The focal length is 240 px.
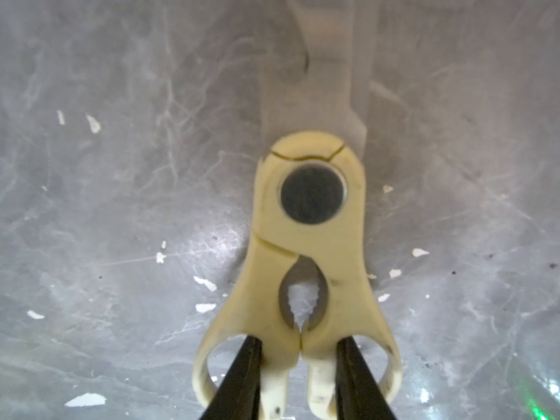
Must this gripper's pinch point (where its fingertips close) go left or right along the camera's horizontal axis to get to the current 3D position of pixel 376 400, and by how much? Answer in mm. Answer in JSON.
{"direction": "right", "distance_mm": 19}

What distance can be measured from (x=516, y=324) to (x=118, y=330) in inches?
7.88

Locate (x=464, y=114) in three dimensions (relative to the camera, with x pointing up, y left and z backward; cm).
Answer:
(2.9, -6.1, -7.4)

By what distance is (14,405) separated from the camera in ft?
0.506

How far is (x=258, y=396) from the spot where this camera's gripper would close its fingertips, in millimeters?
20

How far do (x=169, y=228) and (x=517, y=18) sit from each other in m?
0.129

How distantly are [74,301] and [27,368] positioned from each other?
0.063 m

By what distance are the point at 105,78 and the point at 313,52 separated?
0.064 meters

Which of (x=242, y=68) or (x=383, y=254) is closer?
(x=242, y=68)

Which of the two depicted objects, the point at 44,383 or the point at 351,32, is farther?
the point at 44,383

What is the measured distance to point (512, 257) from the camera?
9.6 centimetres

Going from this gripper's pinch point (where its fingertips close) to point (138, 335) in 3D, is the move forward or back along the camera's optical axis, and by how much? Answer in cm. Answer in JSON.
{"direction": "forward", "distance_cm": 2.9}

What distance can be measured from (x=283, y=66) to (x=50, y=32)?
0.219 feet

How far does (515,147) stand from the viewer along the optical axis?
77 millimetres

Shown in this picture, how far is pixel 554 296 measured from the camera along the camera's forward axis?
0.104m

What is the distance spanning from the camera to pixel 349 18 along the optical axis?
6.5 cm

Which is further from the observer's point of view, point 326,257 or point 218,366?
point 218,366

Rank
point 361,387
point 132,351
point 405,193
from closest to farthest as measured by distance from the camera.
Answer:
1. point 361,387
2. point 405,193
3. point 132,351

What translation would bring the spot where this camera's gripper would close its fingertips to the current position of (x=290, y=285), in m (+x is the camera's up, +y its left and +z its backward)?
(0.019, 0.001, -0.012)

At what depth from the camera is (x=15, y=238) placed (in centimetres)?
10.2

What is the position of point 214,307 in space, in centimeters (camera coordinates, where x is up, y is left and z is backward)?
(-4.3, 3.1, -11.4)

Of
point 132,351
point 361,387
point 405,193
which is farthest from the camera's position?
point 132,351

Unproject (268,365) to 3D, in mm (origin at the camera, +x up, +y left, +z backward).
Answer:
(-53, 4, -87)

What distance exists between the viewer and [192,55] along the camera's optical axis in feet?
0.235

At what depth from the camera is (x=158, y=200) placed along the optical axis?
0.301 ft

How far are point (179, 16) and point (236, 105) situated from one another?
25mm

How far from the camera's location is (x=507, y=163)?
0.080m
